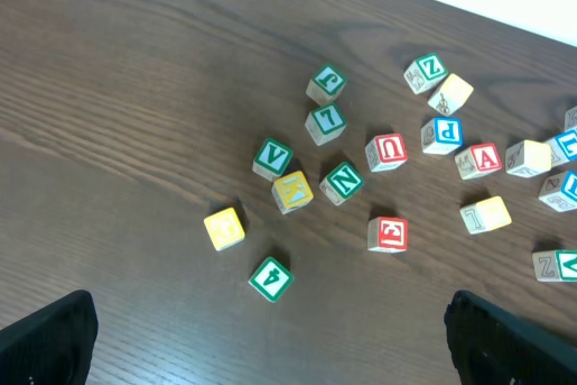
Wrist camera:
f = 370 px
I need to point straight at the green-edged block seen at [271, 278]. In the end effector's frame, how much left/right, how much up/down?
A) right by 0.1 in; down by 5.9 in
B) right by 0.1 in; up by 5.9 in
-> A)
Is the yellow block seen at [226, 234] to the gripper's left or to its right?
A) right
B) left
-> B)
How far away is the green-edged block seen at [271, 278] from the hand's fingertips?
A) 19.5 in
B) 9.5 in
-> B)
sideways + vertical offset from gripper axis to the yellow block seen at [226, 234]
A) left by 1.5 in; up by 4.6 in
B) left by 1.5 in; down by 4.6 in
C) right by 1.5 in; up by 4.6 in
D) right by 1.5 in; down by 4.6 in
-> B)
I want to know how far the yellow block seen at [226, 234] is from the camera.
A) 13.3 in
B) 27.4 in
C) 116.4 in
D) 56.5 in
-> A)
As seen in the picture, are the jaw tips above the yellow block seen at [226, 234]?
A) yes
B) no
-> B)
